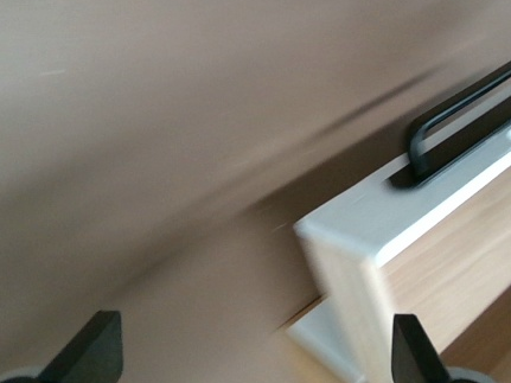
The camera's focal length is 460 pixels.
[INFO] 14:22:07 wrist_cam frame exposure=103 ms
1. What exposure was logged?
The logged exposure was 103 ms.
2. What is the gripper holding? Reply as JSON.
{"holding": null}
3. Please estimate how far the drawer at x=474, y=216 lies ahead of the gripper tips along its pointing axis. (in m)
0.241 m
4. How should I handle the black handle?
Grip it around the bar and pull or push smoothly, without twisting it.
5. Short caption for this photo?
Gripper near wooden furniture
